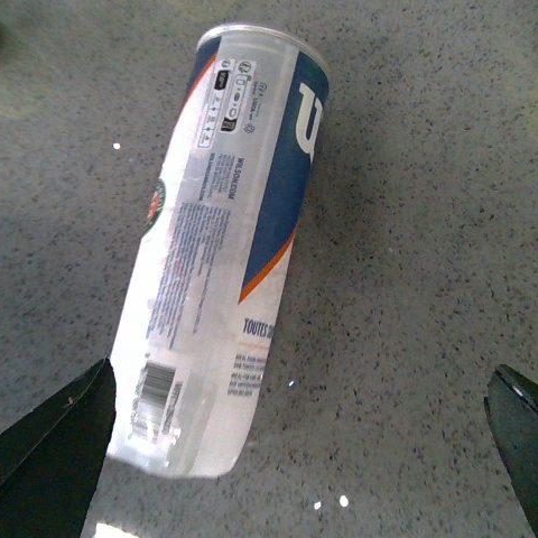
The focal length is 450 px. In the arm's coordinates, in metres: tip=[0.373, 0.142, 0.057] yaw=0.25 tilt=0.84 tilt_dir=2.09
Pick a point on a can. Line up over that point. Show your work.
Can: pixel (223, 248)
Spot straight below the gripper: (348, 389)
Error right in the image ≈ -0.044 m
Error up in the image ≈ 0.057 m
Image right, in the arm's axes = (cos(yaw), sin(yaw)) = (cos(0.25), sin(0.25)) = (0.969, 0.247)
Image up, in the arm's axes = (-sin(yaw), cos(yaw)) = (-0.247, 0.969)
Move = error right × image right + error up × image up = -0.044 × (0.969, 0.247) + 0.057 × (-0.247, 0.969) = (-0.057, 0.044) m
Goal = tip + move = (0.373, 0.142) + (-0.057, 0.044) = (0.316, 0.186) m
Length of the move = √((-0.057)² + 0.044²) = 0.072 m
Lined up before the move (within 0.02 m)? 0.072 ≥ 0.02, so no
